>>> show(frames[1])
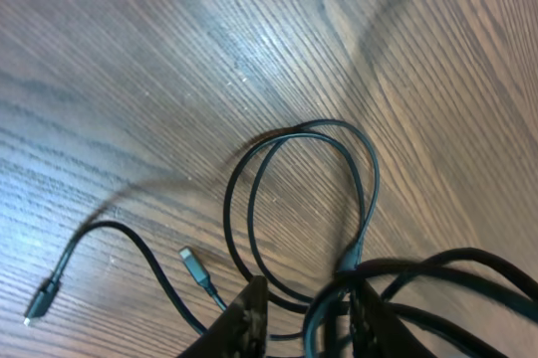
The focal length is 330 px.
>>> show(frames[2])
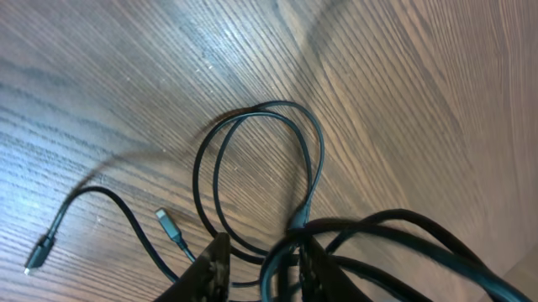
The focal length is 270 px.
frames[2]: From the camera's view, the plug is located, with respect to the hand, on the left.
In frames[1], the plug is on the left.
